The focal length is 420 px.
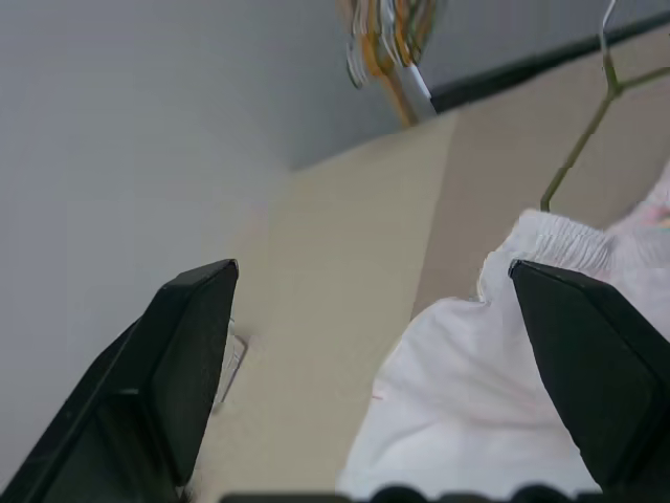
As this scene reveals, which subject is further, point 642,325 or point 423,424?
point 423,424

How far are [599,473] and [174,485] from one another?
74 mm

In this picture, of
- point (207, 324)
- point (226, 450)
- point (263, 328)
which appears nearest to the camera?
point (207, 324)

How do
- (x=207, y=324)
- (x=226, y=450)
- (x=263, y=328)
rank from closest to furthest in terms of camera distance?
(x=207, y=324) < (x=226, y=450) < (x=263, y=328)

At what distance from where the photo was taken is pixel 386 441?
0.30m

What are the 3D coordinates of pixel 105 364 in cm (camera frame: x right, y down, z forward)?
(-3.5, 1.7, 6.3)

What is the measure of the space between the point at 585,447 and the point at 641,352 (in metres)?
0.02

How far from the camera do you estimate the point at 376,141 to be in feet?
2.62

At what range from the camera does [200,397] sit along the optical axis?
0.08m

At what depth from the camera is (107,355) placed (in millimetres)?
65

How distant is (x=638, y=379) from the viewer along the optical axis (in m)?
0.06

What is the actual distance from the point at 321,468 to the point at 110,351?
31.4 cm

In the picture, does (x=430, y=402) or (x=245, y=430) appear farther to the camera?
(x=245, y=430)

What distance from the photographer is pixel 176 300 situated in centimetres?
7.4

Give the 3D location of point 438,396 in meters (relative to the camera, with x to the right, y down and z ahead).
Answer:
(0.078, 0.107, 0.308)

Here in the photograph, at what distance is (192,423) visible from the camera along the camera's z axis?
72 mm

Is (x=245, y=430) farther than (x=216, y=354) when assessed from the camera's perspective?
Yes

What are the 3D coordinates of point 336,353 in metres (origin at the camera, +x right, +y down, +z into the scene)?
(0.003, 0.103, 0.427)

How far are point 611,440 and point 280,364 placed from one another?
42.1 centimetres

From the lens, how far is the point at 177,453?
68 mm

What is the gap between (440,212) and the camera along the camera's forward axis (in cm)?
51.4
